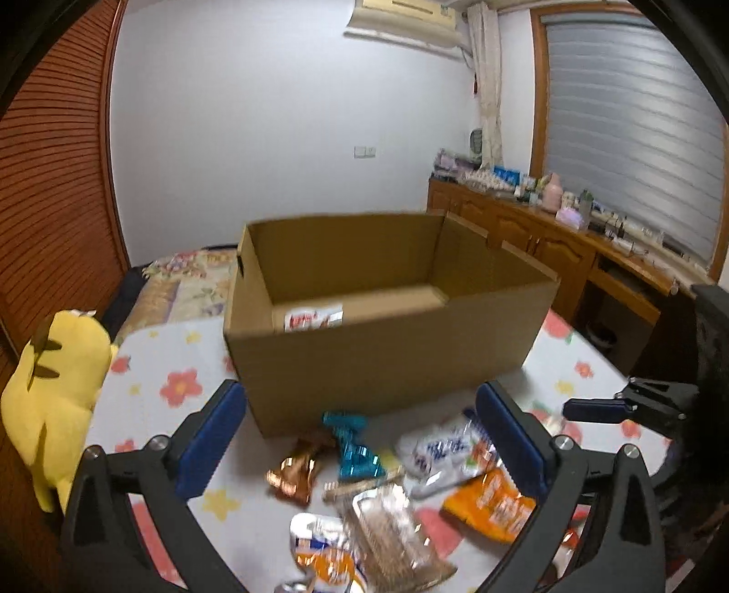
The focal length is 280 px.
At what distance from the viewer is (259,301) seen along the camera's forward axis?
283 mm

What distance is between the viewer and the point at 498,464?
0.603 feet

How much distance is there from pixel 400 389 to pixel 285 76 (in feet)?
6.752

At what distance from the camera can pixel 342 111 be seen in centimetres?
166.2

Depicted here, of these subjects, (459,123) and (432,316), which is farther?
(459,123)

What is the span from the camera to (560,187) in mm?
1274

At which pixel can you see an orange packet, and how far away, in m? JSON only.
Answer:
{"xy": [489, 504], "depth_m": 0.154}

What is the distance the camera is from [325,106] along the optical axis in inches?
63.21

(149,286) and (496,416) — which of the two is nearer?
(496,416)

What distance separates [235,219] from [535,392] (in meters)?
2.044

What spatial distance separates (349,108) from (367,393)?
206.7 centimetres

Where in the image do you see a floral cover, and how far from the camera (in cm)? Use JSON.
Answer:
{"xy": [182, 283], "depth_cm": 91.9}

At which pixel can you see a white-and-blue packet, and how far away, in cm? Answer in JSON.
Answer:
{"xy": [444, 449], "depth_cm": 19.5}

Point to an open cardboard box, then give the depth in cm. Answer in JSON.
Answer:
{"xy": [391, 347], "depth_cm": 18.7}

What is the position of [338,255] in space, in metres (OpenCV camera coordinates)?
(-0.034, -0.068, 0.391)

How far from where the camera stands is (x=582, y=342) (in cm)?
33.6

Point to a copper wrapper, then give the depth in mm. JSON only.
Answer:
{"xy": [296, 470], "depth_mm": 176}

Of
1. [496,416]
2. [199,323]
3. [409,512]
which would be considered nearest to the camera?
[496,416]

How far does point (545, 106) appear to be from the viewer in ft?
4.158

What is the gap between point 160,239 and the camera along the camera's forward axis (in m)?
1.653

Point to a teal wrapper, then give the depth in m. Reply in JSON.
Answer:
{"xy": [353, 445], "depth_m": 0.200}

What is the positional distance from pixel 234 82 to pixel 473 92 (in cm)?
194.4

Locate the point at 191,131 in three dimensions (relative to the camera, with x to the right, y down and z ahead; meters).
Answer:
(-1.149, -1.154, 1.355)
